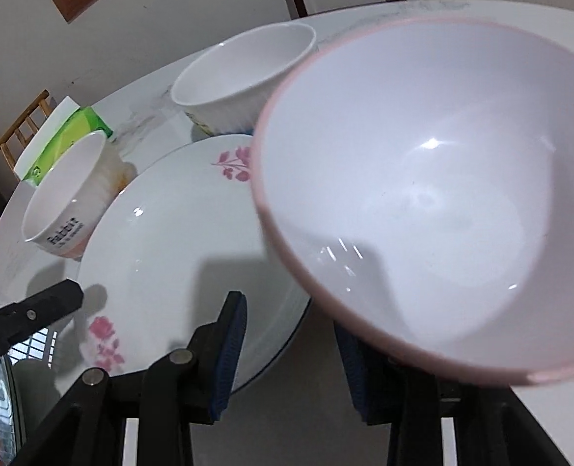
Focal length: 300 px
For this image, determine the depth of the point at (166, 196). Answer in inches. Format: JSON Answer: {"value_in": 8.0}
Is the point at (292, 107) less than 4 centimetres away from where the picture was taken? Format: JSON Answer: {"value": false}
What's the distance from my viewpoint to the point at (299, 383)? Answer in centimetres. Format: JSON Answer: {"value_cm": 12.7}
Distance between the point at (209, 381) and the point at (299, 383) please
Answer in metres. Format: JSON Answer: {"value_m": 0.070}
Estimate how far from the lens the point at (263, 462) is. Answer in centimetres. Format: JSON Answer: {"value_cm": 11.0}
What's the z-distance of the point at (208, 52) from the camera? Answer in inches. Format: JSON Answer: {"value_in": 8.7}
